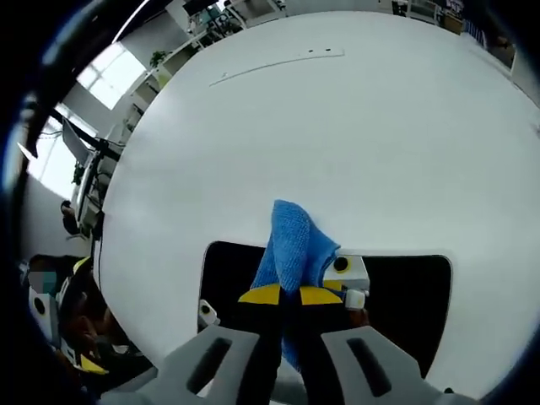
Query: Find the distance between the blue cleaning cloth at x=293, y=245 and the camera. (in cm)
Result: 11 centimetres.
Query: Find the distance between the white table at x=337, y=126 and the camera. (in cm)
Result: 17 centimetres.
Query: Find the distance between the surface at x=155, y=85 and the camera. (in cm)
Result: 247 centimetres.
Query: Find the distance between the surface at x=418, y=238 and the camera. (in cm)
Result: 11 centimetres.
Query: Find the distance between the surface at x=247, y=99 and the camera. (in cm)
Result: 24 centimetres.
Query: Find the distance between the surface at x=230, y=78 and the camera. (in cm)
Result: 30 centimetres.
